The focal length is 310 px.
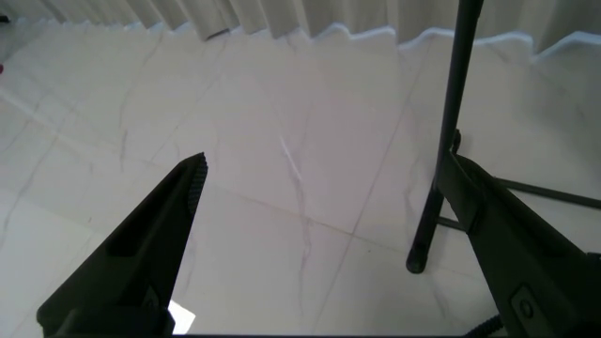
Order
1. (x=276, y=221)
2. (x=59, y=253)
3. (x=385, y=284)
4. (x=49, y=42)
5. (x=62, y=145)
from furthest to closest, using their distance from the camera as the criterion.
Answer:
(x=49, y=42), (x=62, y=145), (x=59, y=253), (x=276, y=221), (x=385, y=284)

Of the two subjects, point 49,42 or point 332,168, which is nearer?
point 332,168

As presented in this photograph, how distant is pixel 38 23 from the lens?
7.339ft

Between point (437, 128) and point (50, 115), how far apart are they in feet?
5.71

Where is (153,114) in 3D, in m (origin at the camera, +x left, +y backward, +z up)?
(0.609, -1.281, 0.232)

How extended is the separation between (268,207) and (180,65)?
36.66 inches

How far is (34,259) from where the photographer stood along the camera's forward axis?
1.02 metres

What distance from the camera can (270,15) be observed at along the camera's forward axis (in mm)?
1260

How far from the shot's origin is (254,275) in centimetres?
79.2

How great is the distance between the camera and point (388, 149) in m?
0.89

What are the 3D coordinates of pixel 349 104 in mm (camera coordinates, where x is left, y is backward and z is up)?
(-171, -1021, 215)

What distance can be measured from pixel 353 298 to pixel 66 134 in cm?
142.4

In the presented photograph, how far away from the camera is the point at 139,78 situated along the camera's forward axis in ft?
4.80

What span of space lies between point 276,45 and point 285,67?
0.536 ft

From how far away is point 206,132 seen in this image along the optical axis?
3.717 ft

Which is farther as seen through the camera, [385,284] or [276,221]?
[276,221]

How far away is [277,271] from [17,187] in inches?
48.07

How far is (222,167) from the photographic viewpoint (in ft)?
3.35

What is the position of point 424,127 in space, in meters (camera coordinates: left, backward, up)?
(-0.370, -0.895, 0.123)

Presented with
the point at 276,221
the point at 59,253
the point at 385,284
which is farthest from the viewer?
the point at 59,253

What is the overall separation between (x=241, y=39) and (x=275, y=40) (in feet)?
0.60

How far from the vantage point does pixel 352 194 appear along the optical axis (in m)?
0.84

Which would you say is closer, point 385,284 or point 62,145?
point 385,284
